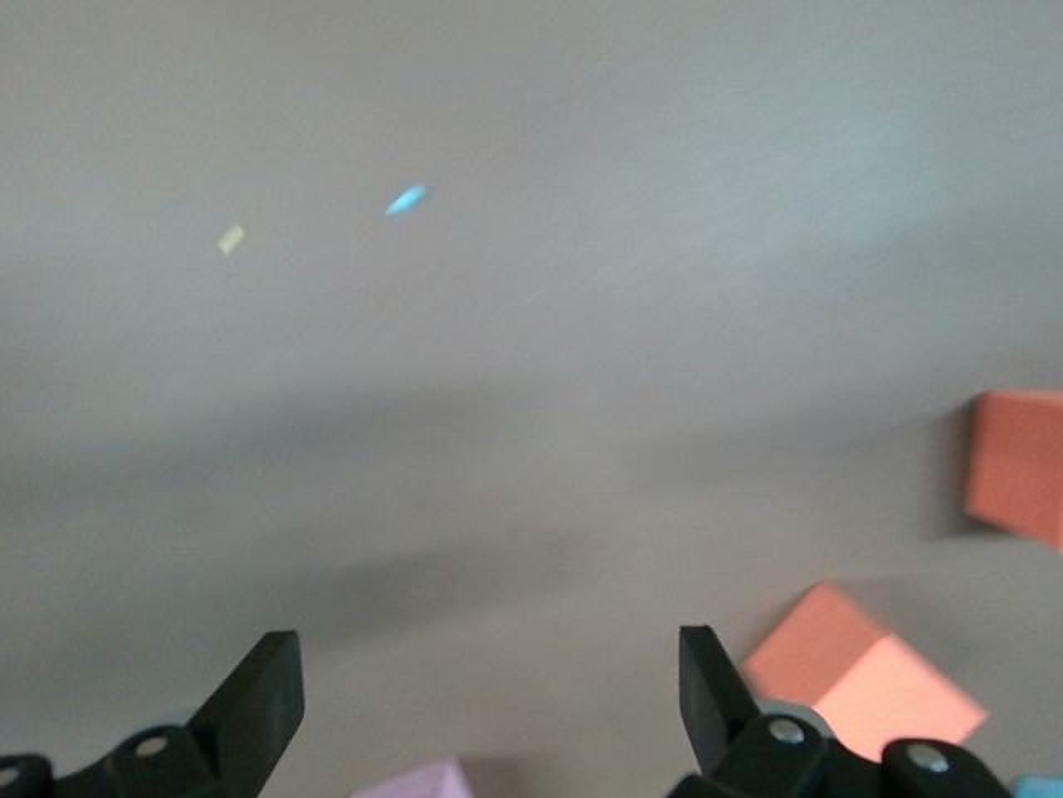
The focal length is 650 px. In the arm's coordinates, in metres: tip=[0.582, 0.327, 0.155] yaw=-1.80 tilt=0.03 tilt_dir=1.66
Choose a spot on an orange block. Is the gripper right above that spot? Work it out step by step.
Orange block: pixel (1017, 448)
Spot straight below the gripper: (518, 481)
Offset right in the image ≈ 0.235 m
Offset up in the image ≈ 0.019 m
Image right, in the arm's axes = (cos(yaw), sin(yaw)) = (cos(-1.80), sin(-1.80)) = (-0.227, -0.974)
Image up, in the arm's axes = (-sin(yaw), cos(yaw)) = (0.974, -0.227)
Move = offset right · image right + offset up · image up = 0.235 · (-0.227, -0.974) + 0.019 · (0.974, -0.227) = (-0.035, -0.233) m
New position = tip + move = (0.582, 0.327) + (-0.035, -0.233) = (0.547, 0.094) m
Distance to move = √((-0.035)² + (-0.233)²) = 0.236 m
Lined up (within 0.02 m)? 0.236 ≥ 0.02, so no
